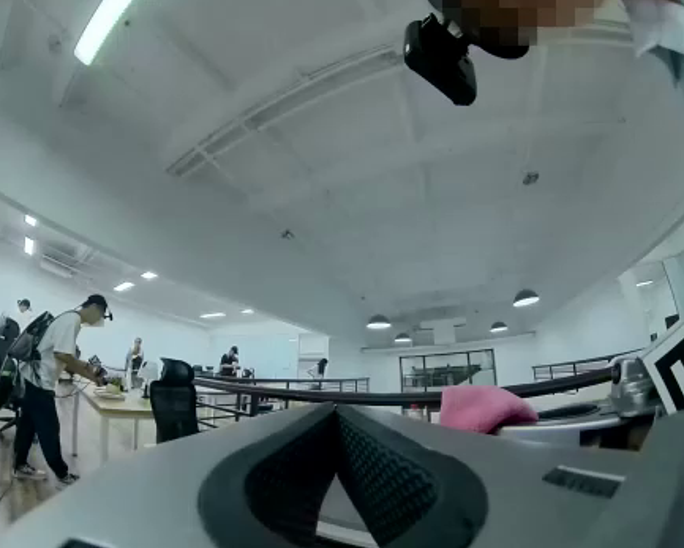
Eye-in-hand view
[request] Find the distance between the spot at pixel (359, 81) and the camera. [cm] Answer in JSON.
[reply] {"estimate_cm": 179}
[request] What is the direct line distance between the spot at pixel (552, 232) and the spot at pixel (191, 93), in cm? Answer in JSON.
[reply] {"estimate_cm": 616}
[request] How far off is the spot at pixel (264, 76) from whoever took this picture, in cm? Answer in JSON.
[reply] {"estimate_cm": 175}
[request] Need depth of the spot at pixel (433, 258) from the camera. [cm] Answer in JSON.
[reply] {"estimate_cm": 513}
